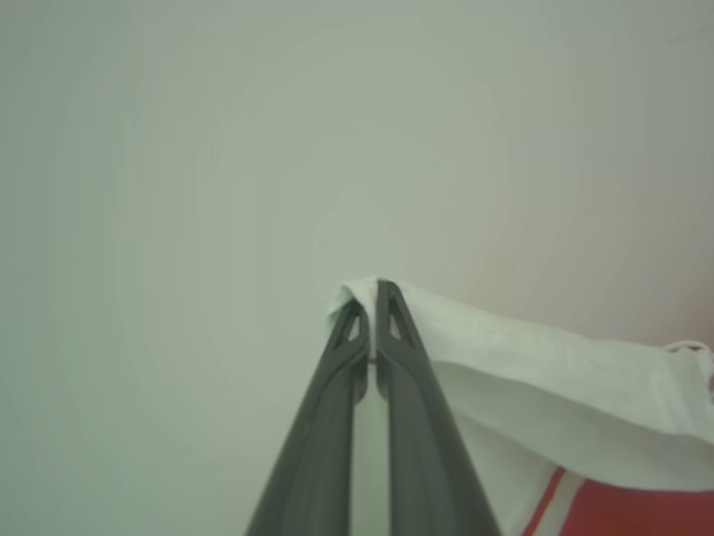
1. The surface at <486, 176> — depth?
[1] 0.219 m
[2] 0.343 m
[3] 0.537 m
[2]
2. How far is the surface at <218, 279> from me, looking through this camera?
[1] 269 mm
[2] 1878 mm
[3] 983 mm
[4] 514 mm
[1]
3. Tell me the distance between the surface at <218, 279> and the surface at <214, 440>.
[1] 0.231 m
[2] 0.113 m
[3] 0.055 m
[2]
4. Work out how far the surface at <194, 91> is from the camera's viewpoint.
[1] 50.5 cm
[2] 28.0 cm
[2]
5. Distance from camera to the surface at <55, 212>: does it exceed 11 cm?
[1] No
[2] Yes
[2]
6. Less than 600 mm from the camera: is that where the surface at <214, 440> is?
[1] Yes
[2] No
[1]
